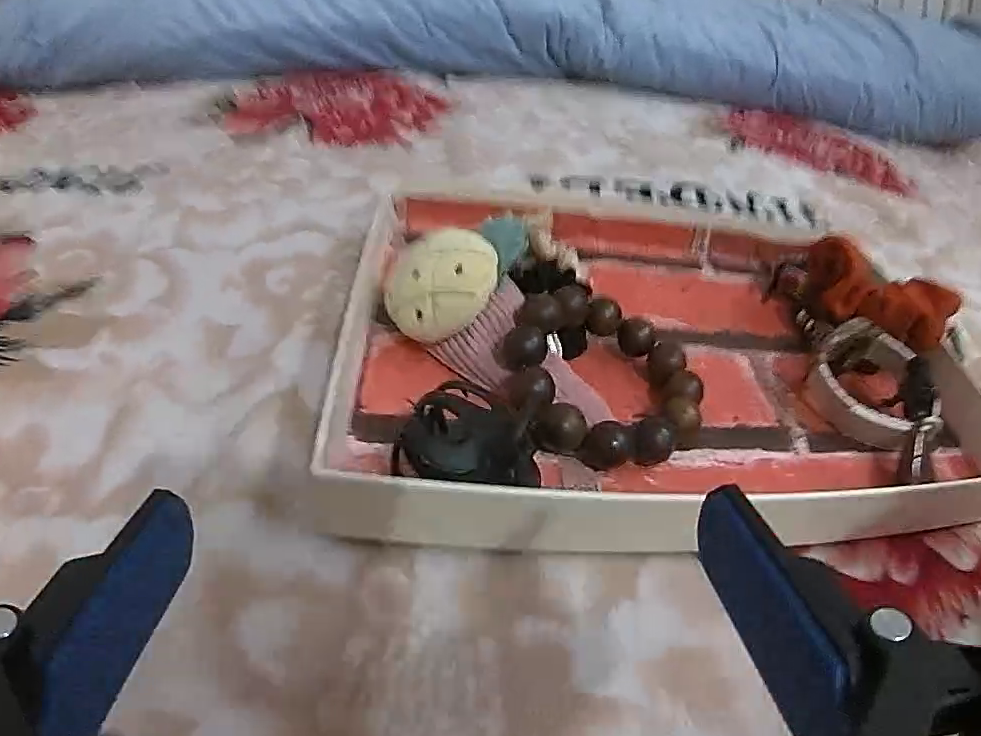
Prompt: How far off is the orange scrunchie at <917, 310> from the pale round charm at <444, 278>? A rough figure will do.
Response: 25 centimetres

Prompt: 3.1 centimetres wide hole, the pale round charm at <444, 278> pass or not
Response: nope

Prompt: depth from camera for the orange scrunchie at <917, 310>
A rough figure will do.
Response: 25 centimetres

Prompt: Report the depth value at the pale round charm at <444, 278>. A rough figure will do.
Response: 26 centimetres

